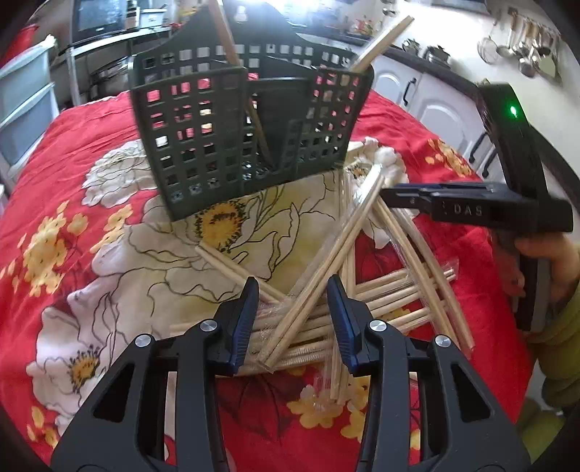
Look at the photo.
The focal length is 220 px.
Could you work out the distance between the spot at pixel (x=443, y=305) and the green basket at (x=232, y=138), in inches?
roughly 7.6 inches
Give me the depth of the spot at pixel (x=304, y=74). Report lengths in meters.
roughly 0.125 meters
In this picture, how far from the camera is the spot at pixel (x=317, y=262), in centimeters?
roughly 14.6 centimeters
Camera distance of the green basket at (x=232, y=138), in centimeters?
roughly 13.1 centimeters
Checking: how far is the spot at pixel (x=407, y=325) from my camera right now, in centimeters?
roughly 12.2 centimeters
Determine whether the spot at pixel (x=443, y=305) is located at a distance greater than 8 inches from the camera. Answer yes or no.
no
